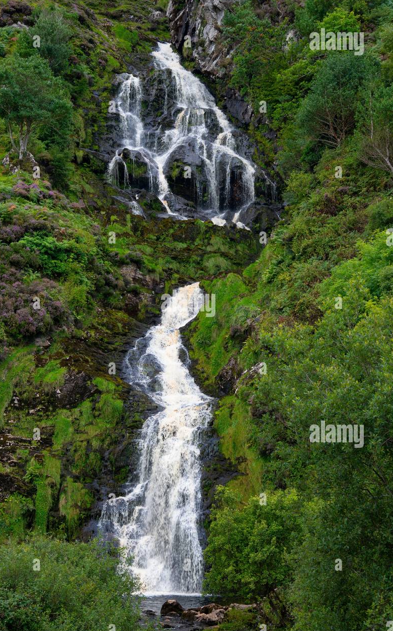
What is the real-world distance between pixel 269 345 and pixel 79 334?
59.0 feet

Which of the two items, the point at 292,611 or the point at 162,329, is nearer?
the point at 292,611

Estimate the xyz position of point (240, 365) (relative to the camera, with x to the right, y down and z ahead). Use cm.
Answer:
(225, 253, 2494)

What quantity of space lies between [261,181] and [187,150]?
830 centimetres

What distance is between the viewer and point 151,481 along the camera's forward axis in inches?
863

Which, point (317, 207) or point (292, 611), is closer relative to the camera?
point (292, 611)

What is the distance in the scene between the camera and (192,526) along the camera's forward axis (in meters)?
20.3

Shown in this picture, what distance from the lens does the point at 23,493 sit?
65.3ft

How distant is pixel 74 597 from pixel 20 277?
20.4 meters

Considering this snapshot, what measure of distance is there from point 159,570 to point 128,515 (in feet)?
8.80

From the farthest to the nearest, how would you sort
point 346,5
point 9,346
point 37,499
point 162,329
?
1. point 346,5
2. point 162,329
3. point 9,346
4. point 37,499

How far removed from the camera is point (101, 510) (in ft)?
68.2

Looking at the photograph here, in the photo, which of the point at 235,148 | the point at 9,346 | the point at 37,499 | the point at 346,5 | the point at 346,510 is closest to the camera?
the point at 346,510

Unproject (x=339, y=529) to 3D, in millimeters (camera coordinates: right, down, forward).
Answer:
(2529, 3790, 8629)

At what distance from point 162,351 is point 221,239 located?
1560 cm

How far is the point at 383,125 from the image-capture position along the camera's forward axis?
2274 centimetres

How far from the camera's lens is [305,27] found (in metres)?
43.0

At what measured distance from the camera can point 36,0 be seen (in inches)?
2622

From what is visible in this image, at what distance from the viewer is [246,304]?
2756cm

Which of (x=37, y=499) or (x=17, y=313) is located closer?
(x=37, y=499)

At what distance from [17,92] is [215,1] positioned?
4060 centimetres

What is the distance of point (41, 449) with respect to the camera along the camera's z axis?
2153 centimetres

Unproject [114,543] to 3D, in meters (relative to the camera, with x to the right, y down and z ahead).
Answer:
(-3.33, 9.31, 19.76)
